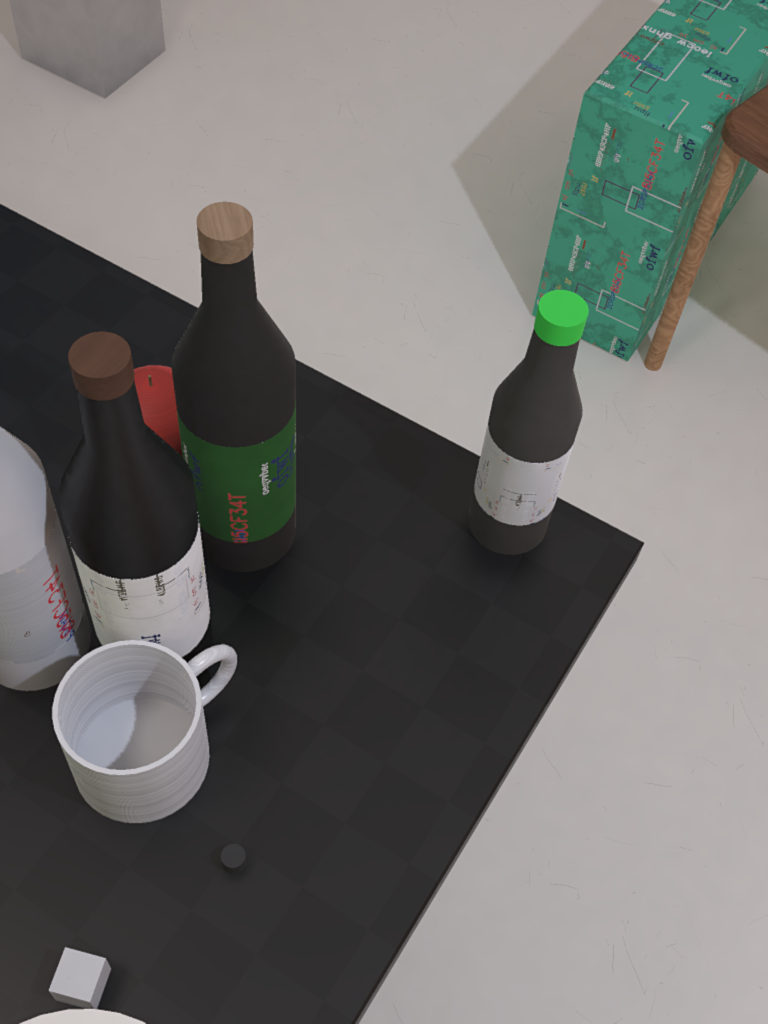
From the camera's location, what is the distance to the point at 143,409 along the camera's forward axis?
87.0 cm

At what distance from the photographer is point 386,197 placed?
208.6 cm

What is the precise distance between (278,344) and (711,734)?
104.2 cm

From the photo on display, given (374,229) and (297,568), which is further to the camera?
(374,229)

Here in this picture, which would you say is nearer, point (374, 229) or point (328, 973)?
point (328, 973)

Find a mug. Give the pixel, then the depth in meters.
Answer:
(138, 726), 0.798 meters

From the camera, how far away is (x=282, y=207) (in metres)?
2.056

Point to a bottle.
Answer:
(530, 432)

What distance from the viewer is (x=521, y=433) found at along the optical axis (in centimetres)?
78.1

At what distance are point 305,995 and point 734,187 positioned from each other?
165.8 centimetres

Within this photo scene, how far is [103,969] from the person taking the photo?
0.696 metres

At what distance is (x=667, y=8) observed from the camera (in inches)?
67.26

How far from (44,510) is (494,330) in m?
1.327

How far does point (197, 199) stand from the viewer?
205.5cm

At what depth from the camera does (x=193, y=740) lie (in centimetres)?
72.3

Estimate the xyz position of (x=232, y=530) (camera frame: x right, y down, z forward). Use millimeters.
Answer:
(-104, 13, 828)

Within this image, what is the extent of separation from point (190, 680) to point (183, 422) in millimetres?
160

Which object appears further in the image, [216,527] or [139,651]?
[216,527]

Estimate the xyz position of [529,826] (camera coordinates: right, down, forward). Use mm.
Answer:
(178, 384, 1474)
